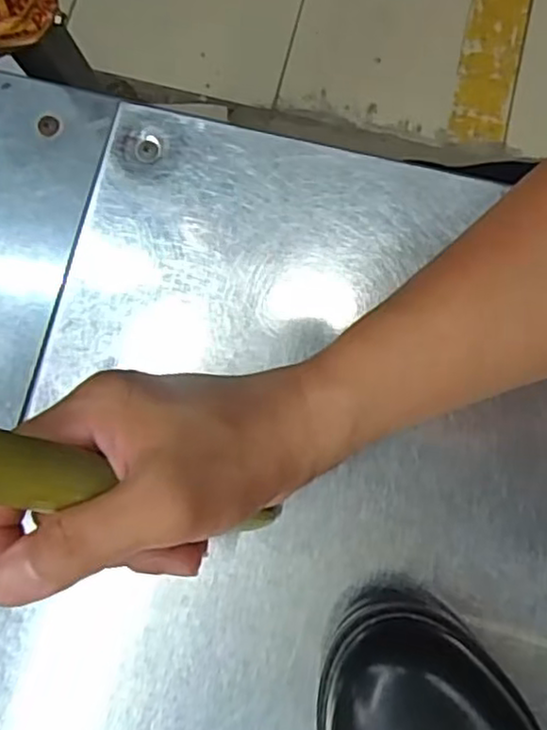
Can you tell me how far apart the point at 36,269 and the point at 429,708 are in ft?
0.868

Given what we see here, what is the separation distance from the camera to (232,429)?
0.853 feet

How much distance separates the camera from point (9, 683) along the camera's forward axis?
1.113ft

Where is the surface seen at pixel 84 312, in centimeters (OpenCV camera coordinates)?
(-9.4, -2.8, 34.4)

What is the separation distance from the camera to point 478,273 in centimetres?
27.7

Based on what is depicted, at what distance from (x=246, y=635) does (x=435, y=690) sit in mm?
89

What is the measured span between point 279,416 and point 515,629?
0.158 metres

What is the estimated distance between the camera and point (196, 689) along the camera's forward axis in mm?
333

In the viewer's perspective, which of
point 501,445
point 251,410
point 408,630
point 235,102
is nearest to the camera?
point 251,410

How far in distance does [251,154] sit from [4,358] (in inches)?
6.34

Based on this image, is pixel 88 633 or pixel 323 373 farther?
pixel 88 633

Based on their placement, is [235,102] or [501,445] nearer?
[501,445]

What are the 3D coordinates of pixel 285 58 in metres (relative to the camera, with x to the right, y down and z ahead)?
(0.020, -0.536, 1.122)

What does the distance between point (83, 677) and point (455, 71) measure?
1.096 m

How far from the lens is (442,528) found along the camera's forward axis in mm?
330

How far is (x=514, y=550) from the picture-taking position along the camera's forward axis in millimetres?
328

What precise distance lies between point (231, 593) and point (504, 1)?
45.39 inches

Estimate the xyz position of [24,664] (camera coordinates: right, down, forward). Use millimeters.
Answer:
(-113, 134, 340)

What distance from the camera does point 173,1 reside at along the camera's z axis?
1.137m

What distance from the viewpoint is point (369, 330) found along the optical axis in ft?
0.915

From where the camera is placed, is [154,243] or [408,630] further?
[154,243]

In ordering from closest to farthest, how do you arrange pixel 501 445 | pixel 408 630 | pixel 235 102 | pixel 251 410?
pixel 251 410 < pixel 408 630 < pixel 501 445 < pixel 235 102

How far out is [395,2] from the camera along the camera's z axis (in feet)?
3.692
